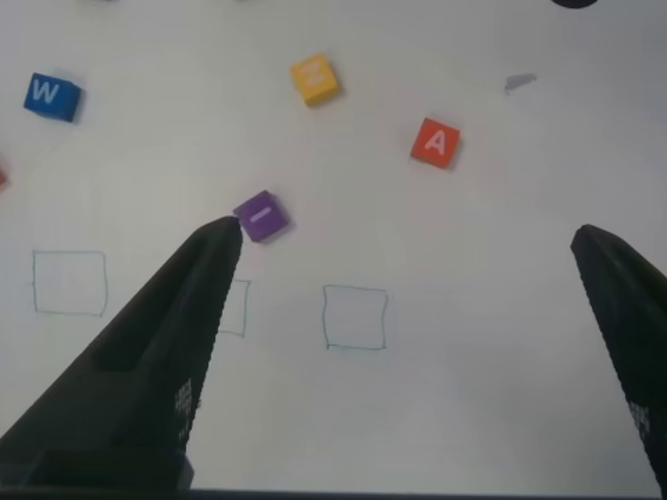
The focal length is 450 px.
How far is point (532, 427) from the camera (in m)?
0.356
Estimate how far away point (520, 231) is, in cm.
36.3
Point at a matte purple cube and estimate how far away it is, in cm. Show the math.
Pixel: (259, 214)
Endpoints: (250, 200), (273, 234)
Apparent size = √((273 − 250)² + (234 − 200)²) = 41 px
Actual size ≈ 3.1 cm
Depth = focal length × actual size / apparent size = 450 × 3.1 / 41 = 34.0 cm
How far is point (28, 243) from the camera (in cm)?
35.7
